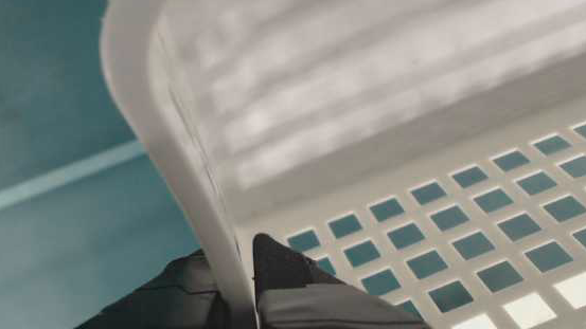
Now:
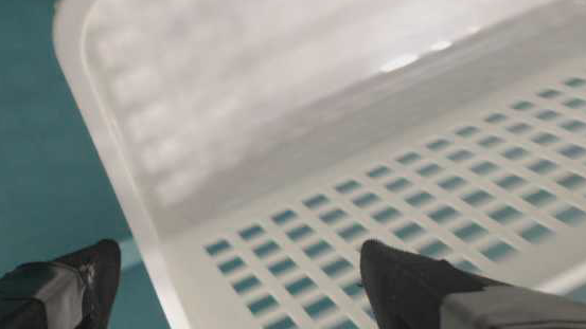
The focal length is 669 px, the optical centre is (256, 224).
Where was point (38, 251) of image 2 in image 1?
[92, 132]
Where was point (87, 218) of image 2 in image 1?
[116, 116]
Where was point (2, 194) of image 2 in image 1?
[74, 101]
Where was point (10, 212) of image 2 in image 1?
[77, 111]
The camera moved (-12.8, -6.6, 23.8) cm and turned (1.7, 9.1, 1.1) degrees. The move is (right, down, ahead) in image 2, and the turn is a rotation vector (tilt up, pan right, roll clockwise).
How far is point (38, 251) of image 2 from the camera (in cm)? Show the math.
Same point in image 1: (92, 132)
Lens distortion: small
Corrected for the turn = (92, 132) rotated by (-1.7, -9.1, -1.1) degrees = (-27, 152)
Disparity in y = 152 − 251 = -99 px
Pixels from centre = 152 − 224 = -72 px
Depth = (focal length × move down − pixels from centre × move ahead) / disparity = (669 × (-6.6) − (-72) × 23.8) / (-99) = (-4415.4 − (-1713.6)) / (-99) = -2701.8 / (-99) = 27.3 cm
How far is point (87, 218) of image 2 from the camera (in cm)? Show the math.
Same point in image 1: (116, 116)
Lens distortion: small
Corrected for the turn = (116, 116) rotated by (-1.7, -9.1, -1.1) degrees = (-1, 136)
Disparity in x = -1 − 87 = -88 px
Pixels from centre = -1 − 256 = -257 px
Depth = (focal length × move right − pixels from centre × move ahead) / disparity = (669 × (-12.8) − (-257) × 23.8) / (-88) = (-8563.2 − (-6116.6)) / (-88) = -2446.6 / (-88) = 27.8 cm
